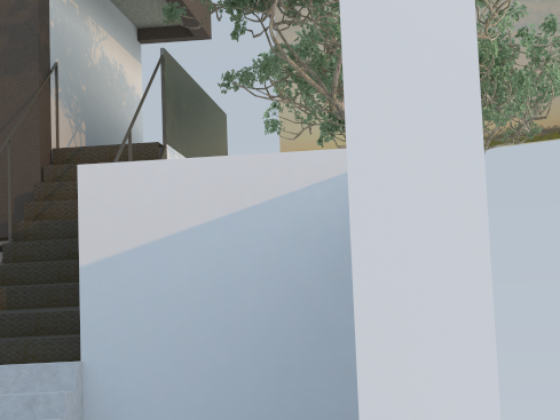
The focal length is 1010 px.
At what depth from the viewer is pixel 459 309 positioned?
11.4 feet

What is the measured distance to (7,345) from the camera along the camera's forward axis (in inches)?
319

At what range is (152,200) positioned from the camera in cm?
787

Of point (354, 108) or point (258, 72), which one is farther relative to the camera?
point (258, 72)

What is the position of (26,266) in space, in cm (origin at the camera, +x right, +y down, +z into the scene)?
(-217, 49, 894)

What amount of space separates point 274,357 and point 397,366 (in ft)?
13.7

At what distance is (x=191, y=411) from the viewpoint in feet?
25.0

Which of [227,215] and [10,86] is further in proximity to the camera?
[10,86]

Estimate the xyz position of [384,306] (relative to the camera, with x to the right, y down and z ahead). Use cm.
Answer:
(36, 34, 350)

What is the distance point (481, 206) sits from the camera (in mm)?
3494

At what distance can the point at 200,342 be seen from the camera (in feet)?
25.2

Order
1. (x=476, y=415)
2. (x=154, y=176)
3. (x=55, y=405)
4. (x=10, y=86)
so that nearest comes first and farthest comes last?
1. (x=476, y=415)
2. (x=55, y=405)
3. (x=154, y=176)
4. (x=10, y=86)

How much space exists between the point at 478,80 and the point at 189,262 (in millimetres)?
4521

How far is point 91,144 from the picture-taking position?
11.9m

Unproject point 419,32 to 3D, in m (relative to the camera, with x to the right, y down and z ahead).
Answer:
(0.50, -0.64, 3.61)

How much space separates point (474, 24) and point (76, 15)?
8748 millimetres

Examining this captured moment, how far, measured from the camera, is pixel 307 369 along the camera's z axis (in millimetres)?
7525

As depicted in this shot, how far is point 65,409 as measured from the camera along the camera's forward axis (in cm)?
740

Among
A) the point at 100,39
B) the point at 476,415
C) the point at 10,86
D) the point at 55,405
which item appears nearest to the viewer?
the point at 476,415

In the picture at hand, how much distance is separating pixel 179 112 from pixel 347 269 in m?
4.31

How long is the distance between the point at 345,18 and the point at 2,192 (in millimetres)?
7340

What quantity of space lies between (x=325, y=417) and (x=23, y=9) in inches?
219

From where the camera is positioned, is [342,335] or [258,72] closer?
[342,335]
